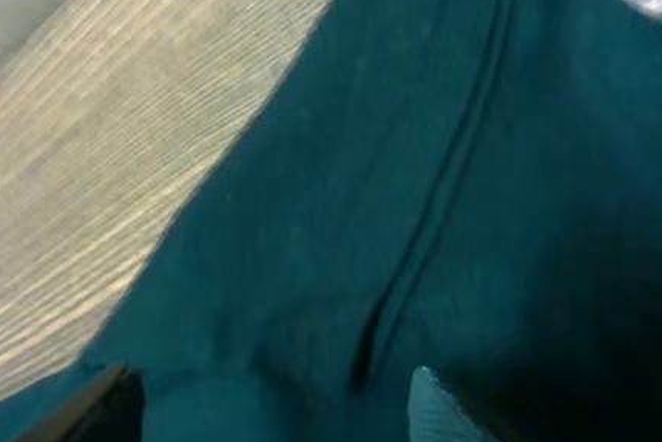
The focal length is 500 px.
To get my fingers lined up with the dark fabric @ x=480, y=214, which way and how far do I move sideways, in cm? 5.4 to the right
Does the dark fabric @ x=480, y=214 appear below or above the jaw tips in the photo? above
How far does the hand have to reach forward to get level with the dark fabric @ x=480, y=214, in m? 0.046
